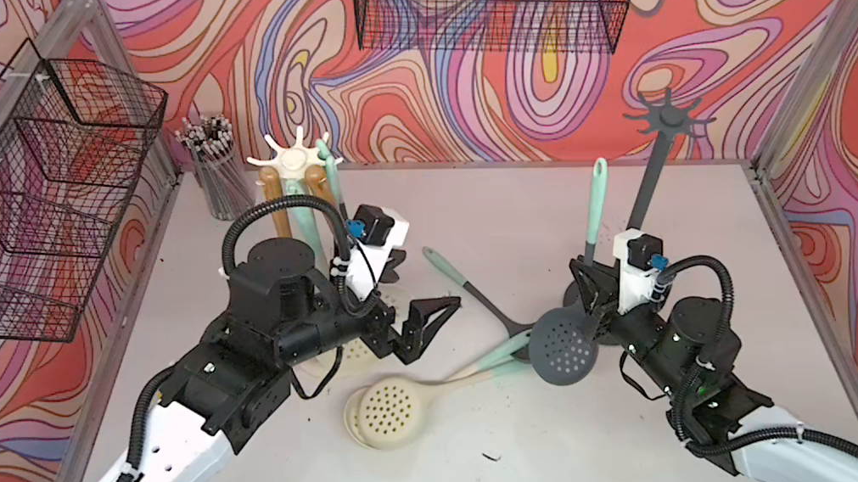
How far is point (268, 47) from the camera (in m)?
1.07
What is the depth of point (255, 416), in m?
0.51
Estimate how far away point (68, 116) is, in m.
0.88
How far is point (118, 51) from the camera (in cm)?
102.9
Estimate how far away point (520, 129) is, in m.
1.21
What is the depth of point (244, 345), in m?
0.54
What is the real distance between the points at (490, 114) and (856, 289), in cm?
68.1
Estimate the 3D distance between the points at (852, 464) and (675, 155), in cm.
83.0
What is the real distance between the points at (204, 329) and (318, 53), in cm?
65.9
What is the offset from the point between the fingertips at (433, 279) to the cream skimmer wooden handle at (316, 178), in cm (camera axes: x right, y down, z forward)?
-12.2, -10.9, -3.8
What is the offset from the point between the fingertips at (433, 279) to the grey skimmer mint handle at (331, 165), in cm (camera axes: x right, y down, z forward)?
-11.0, -12.5, -1.4
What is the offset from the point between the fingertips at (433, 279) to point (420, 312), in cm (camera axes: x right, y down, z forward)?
-1.1, 2.3, -10.0
